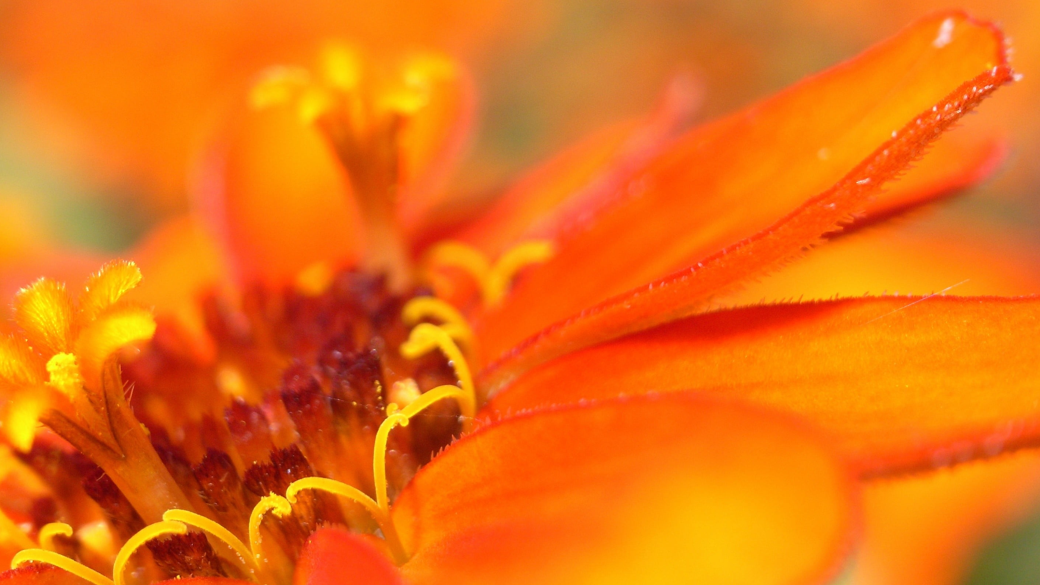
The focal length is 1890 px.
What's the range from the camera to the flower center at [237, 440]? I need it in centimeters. 5.0 cm.
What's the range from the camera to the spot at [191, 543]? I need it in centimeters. 4.5 cm.
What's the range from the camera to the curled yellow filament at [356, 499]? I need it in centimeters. 4.4 cm.
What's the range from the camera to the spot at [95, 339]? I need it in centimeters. 4.4 cm.
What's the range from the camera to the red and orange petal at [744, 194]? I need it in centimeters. 4.8 cm.
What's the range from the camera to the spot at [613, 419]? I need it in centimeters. 3.8 cm.
